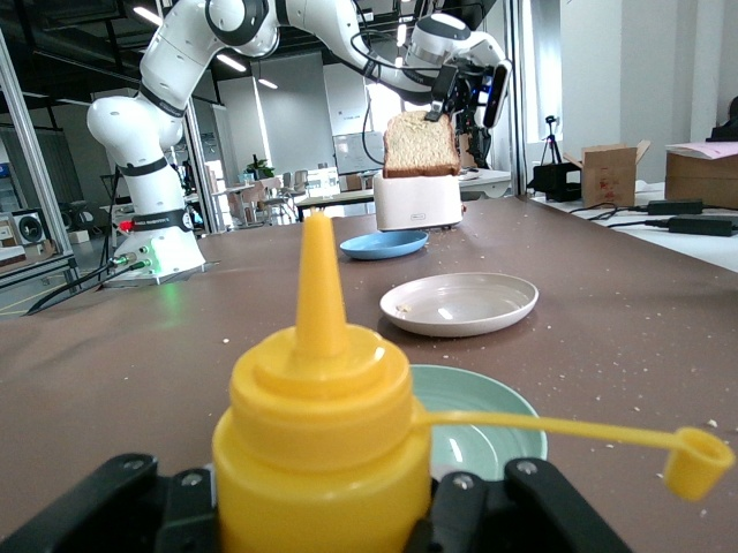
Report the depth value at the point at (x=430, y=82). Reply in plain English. The depth is 0.872m.
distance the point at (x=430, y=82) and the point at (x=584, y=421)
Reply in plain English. roughly 0.732m
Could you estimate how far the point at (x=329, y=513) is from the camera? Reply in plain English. About 0.084m from the camera.
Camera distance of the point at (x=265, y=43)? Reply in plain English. 0.866m from the camera.
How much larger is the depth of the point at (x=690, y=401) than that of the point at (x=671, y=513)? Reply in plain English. Close to 0.095m.
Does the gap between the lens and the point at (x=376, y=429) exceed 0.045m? yes
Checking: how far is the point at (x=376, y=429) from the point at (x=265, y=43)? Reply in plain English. About 0.946m apart.
